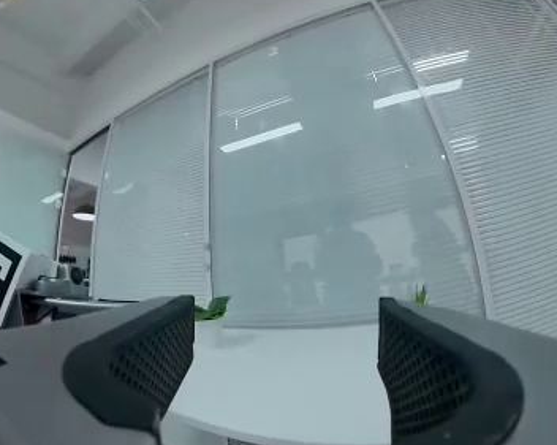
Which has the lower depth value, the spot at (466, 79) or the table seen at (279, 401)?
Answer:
the table seen at (279, 401)
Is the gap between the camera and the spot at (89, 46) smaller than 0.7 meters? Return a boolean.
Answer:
false
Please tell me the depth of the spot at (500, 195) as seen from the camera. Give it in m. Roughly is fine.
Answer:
0.67 meters
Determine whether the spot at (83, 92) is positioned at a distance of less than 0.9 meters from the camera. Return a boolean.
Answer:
false
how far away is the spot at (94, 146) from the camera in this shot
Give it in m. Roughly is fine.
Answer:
1.88 meters
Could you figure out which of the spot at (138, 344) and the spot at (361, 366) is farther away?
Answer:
the spot at (361, 366)
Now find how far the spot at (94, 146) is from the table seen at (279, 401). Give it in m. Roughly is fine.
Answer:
2.52 meters
